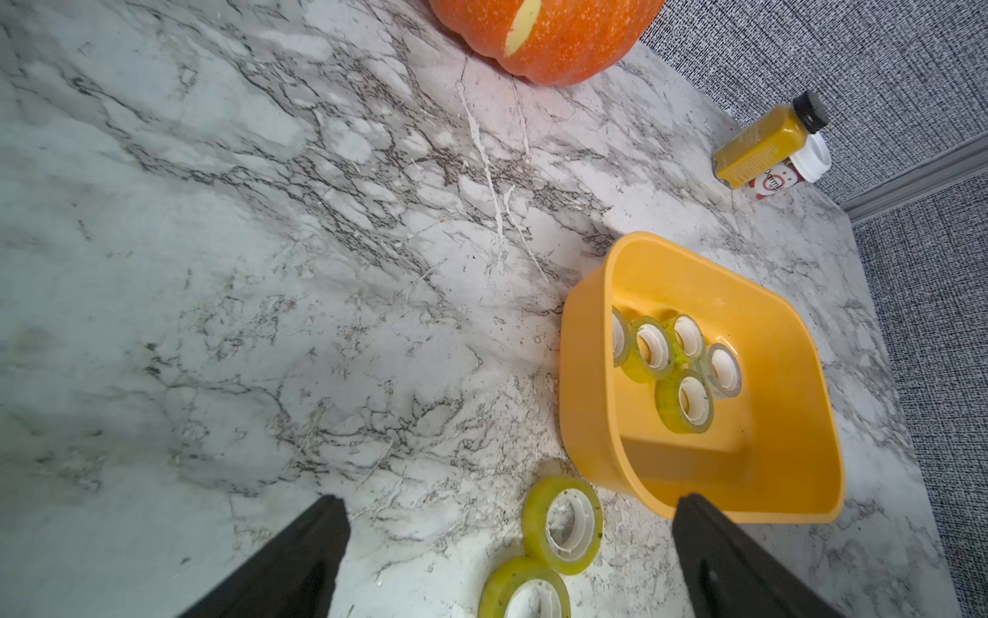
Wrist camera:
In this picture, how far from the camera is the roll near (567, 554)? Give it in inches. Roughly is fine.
8 in
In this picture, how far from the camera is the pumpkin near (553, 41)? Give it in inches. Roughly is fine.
9 in
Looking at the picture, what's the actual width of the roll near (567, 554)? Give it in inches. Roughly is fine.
2 in
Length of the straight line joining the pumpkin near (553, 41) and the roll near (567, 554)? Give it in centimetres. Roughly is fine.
31 cm
